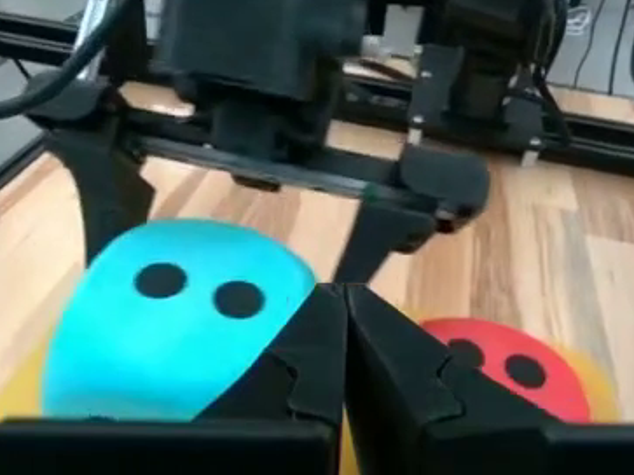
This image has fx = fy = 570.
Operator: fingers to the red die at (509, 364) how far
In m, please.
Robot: 0.162
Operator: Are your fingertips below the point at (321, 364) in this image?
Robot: no
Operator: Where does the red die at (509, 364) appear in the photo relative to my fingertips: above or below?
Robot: below
